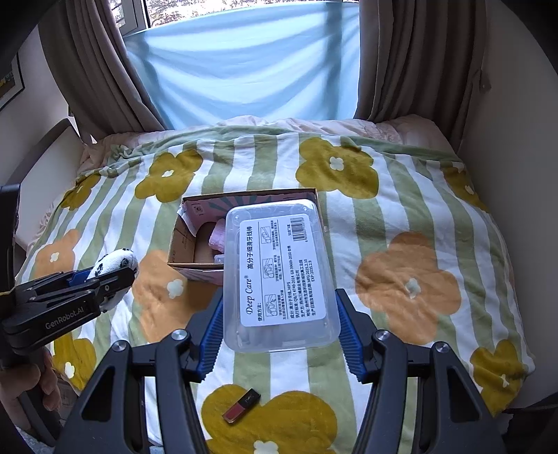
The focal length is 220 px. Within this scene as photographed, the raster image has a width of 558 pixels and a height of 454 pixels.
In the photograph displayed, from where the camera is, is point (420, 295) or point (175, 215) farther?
point (175, 215)

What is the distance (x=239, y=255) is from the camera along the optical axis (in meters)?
0.114

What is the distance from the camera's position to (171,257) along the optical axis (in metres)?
0.402

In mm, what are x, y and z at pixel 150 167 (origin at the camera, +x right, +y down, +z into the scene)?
(-499, -275, 687)

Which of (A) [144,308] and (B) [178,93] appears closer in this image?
(A) [144,308]

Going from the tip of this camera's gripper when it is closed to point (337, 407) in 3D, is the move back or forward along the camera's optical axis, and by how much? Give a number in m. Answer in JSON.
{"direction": "forward", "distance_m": 0.150}

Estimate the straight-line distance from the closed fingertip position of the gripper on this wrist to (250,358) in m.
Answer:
0.314

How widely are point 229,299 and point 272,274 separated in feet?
0.081

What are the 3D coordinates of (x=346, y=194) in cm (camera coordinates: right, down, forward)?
(17.5, -11.5, 53.0)

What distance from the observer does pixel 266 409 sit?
11.43 inches

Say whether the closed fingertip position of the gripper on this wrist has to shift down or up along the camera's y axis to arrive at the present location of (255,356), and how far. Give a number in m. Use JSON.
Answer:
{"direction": "down", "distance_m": 0.191}

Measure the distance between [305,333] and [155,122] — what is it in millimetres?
1119

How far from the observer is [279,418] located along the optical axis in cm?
27.6

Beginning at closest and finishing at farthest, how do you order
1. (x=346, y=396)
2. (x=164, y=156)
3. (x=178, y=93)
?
(x=346, y=396) < (x=164, y=156) < (x=178, y=93)

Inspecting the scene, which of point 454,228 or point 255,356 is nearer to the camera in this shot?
point 255,356

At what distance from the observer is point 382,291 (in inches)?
16.81

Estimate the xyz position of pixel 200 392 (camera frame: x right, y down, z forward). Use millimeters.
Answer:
(-150, 294, 311)

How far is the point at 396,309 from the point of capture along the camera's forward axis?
388 mm

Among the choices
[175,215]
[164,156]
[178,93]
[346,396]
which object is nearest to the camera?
[346,396]

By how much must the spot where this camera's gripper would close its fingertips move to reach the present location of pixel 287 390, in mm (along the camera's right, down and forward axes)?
(14, 238, 189)

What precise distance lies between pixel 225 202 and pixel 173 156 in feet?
1.355

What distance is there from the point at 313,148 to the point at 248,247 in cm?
59.7

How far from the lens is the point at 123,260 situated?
0.163 m

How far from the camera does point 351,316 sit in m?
0.090

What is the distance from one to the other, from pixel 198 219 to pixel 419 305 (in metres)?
0.569

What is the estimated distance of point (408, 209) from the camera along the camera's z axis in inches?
18.32

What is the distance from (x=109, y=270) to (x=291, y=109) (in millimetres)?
1054
